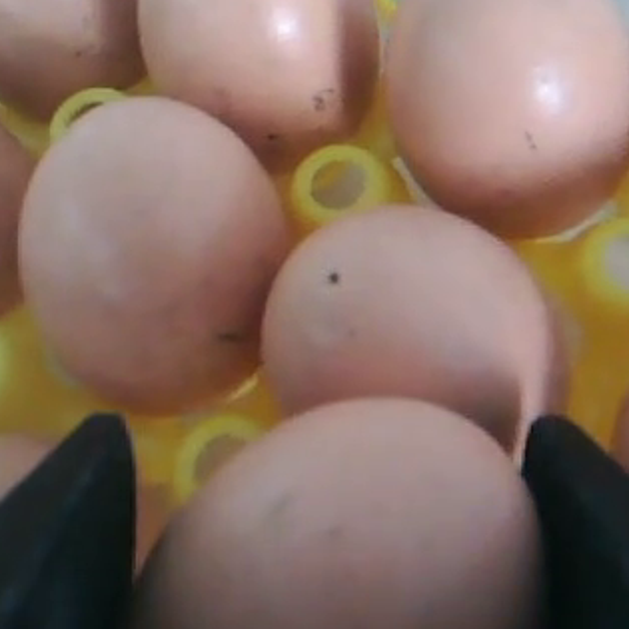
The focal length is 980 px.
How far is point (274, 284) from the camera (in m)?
0.138
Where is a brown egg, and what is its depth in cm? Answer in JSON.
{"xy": [340, 594], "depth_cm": 8.5}
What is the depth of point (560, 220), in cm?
15.8
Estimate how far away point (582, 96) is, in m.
0.145
